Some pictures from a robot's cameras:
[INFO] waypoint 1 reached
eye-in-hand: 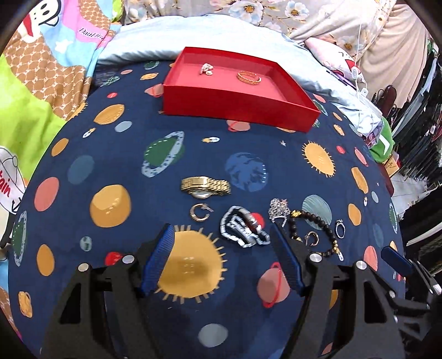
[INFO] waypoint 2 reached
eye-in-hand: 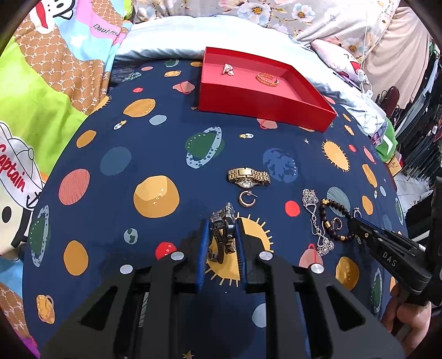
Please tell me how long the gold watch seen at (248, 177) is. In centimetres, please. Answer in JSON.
{"result_cm": 4.8}
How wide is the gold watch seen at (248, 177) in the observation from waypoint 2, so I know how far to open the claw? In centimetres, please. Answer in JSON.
{"result_cm": 2.3}
